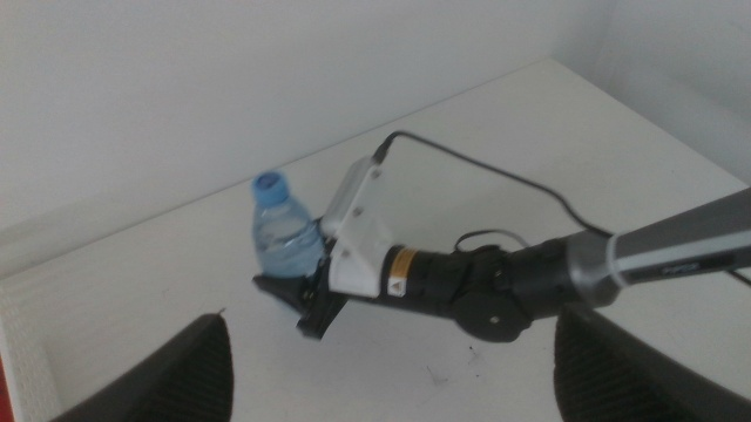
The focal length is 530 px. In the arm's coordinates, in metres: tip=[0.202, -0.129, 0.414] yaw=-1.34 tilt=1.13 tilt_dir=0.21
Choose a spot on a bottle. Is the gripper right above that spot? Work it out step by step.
Bottle: at (285, 235)
Where the gripper would land: below the picture
Error right in the picture ≈ -0.077 m
Error up in the picture ≈ 0.238 m
Picture right, in the arm's axes = (cos(yaw), sin(yaw)) = (cos(-1.34), sin(-1.34)) = (0.229, -0.973)
Picture up, in the arm's axes = (-sin(yaw), cos(yaw)) = (0.973, 0.229)
Move = error right × picture right + error up × picture up = -0.077 × (0.229, -0.973) + 0.238 × (0.973, 0.229) = (0.214, 0.129) m
New position = tip + move = (0.202, -0.129) + (0.214, 0.129) = (0.416, 0.000) m
Length of the move = √(0.214² + 0.129²) = 0.250 m
Lined up (within 0.02 m)? 0.250 ≥ 0.02, so no
